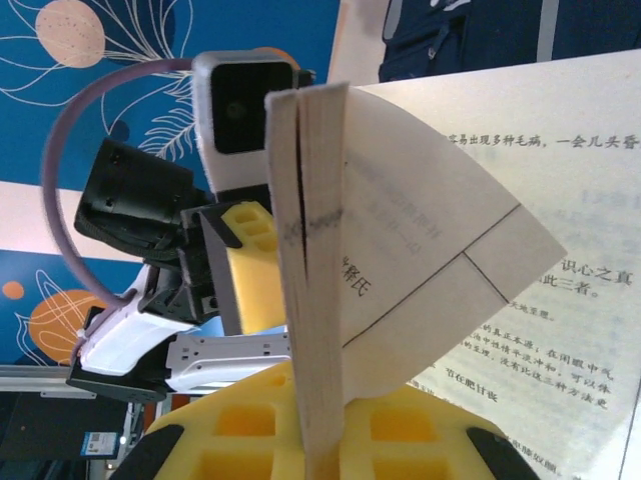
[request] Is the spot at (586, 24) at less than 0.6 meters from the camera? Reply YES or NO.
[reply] YES
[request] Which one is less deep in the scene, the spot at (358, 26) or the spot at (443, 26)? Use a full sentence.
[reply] In this photo, of the spot at (358, 26) and the spot at (443, 26), the one closer to the camera is the spot at (443, 26).
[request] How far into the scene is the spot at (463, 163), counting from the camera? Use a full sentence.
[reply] In camera coordinates, the spot at (463, 163) has a depth of 0.079 meters.
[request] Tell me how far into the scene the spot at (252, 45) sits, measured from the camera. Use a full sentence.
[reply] The camera sees the spot at (252, 45) at a depth of 0.699 meters.
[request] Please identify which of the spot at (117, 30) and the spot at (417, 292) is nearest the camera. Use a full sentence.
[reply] From the camera's viewpoint, the closer of the spot at (117, 30) and the spot at (417, 292) is the spot at (417, 292).
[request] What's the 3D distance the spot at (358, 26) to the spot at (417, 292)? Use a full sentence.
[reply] The spot at (417, 292) lies at a distance from the spot at (358, 26) of about 0.775 meters.
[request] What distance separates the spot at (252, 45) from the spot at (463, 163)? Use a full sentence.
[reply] The estimated distance from the spot at (463, 163) to the spot at (252, 45) is 0.717 meters.
